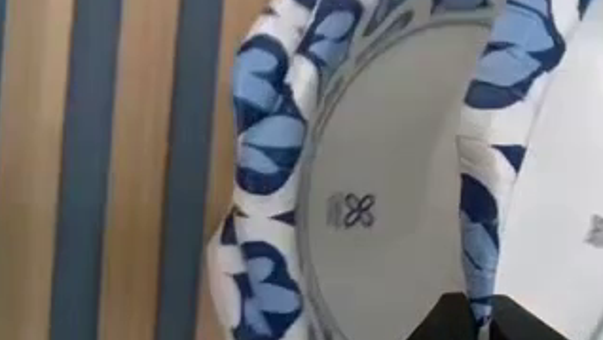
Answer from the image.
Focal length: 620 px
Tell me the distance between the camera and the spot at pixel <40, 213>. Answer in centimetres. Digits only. 19.0
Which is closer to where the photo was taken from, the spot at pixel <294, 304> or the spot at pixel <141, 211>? spot at pixel <294, 304>
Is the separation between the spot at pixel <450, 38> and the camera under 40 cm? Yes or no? yes
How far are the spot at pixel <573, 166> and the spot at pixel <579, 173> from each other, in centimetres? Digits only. 0.3
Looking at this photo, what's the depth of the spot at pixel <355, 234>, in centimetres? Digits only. 17.9
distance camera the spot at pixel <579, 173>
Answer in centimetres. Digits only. 16.7
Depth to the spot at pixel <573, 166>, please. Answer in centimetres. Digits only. 16.6
